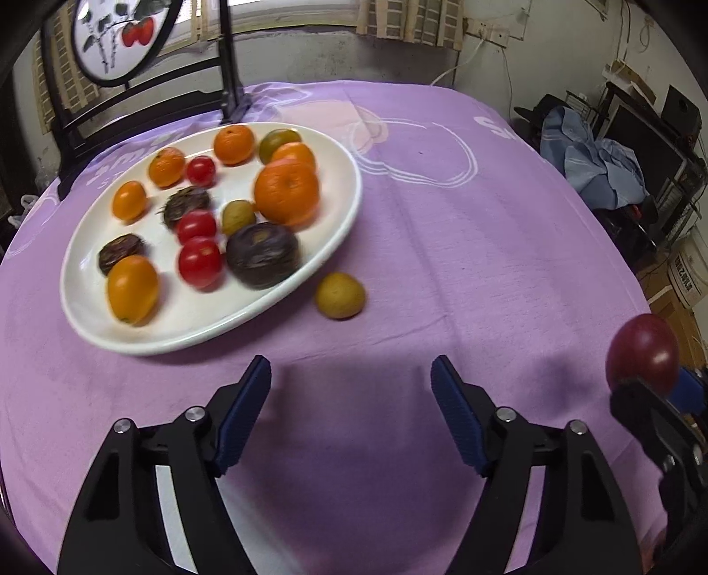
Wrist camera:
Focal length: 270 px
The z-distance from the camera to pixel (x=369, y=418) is 12.6 cm.
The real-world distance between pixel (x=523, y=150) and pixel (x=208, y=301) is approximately 41.8 cm.
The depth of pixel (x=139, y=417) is 11.0 cm.
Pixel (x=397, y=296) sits 16.4 cm from the camera.
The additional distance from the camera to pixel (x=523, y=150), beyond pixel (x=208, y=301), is 14.4 cm.
